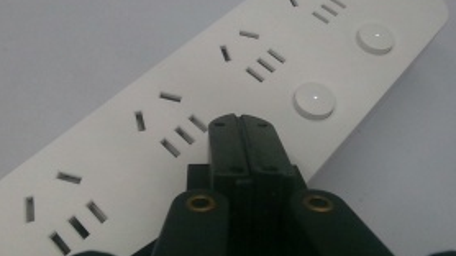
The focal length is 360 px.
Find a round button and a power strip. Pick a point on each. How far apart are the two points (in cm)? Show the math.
Round button: at (314, 99), depth ≈ 12.4 cm
Power strip: at (297, 61), depth ≈ 13.4 cm
Offset across the image ≈ 1.5 cm
Depth offset = 13.4 − 12.4 = 1.0 cm
Distance = √(offset across the image² + depth offset²) = √(1.5² + 1.0²) = 1.8 cm
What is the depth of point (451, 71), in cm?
17.7
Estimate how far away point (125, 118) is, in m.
0.12
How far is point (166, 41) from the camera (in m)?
0.18
